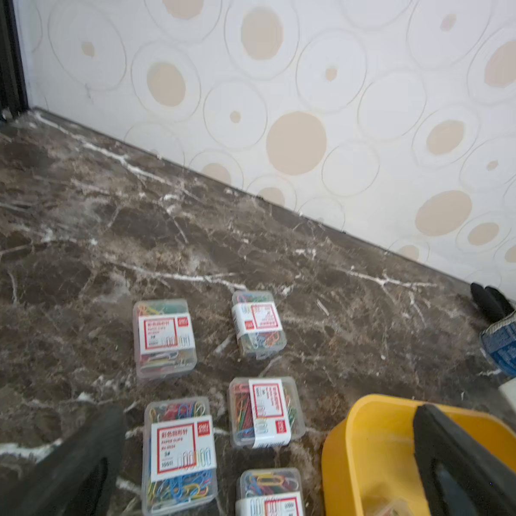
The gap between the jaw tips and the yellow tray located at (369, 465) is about 27.0 centimetres.
